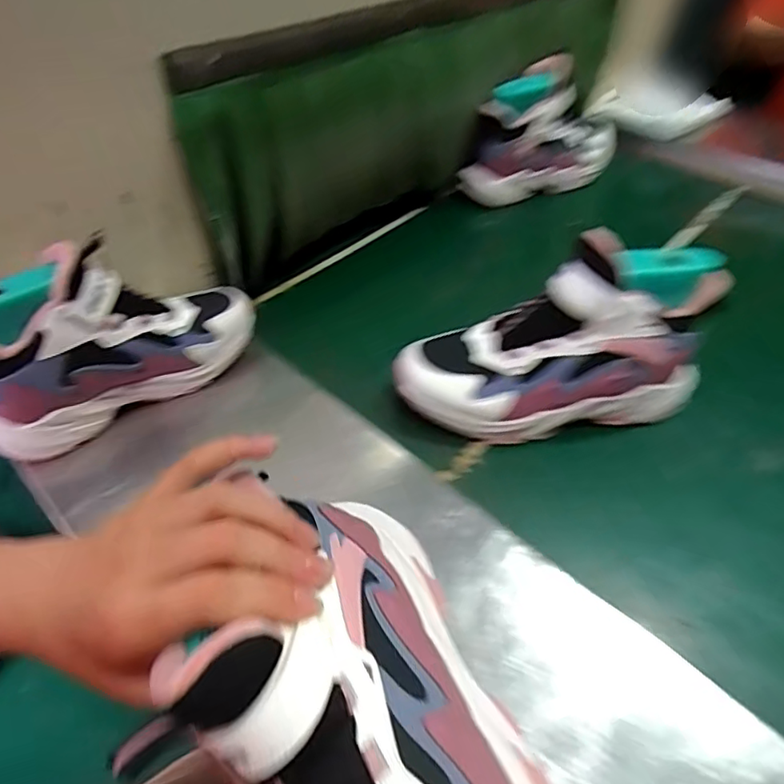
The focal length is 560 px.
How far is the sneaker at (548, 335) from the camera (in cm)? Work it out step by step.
Edge pixels: (465, 437), (726, 270)
True size parallel to the image plane ≈ 27.0 cm
Apparent size = √((726 - 465)² + (437 - 270)²) = 310 px
Depth = focal length · true size / apparent size = 560 · 27.0 / 310 = 48.8 cm
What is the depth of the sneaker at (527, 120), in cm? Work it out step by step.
Edge pixels: (476, 203), (612, 123)
True size parallel to the image plane ≈ 22.2 cm
Apparent size = √((612 - 476)² + (203 - 123)²) = 158 px
Depth = focal length · true size / apparent size = 560 · 22.2 / 158 = 78.7 cm
